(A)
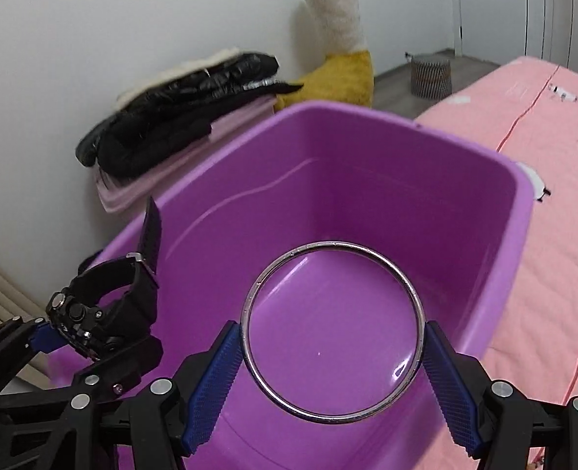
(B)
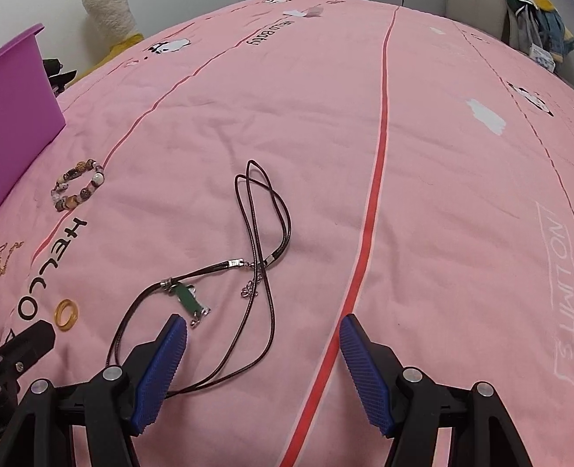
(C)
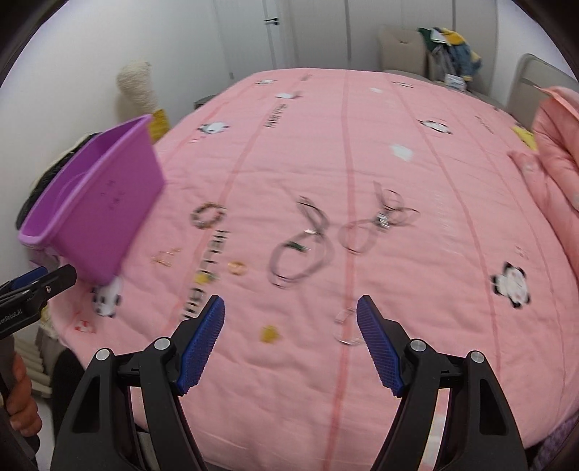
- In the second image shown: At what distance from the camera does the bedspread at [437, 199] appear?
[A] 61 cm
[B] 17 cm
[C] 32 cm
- [B] 17 cm
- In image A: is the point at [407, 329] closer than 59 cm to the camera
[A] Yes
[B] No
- [A] Yes
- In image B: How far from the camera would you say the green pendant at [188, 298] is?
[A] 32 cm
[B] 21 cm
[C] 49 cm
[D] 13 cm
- [D] 13 cm
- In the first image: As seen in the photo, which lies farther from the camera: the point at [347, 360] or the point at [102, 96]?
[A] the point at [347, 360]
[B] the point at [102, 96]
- [B] the point at [102, 96]
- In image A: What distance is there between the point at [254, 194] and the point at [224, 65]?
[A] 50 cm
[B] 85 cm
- [B] 85 cm
